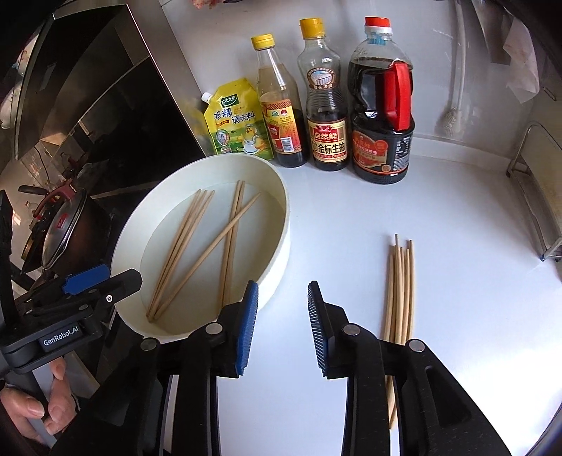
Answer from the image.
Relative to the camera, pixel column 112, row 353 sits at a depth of 25.8cm.
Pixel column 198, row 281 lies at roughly 27.3cm from the camera.
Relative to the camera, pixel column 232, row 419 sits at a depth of 18.4cm.
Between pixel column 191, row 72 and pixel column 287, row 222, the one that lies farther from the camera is pixel column 191, row 72.
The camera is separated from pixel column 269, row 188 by 31.5cm.
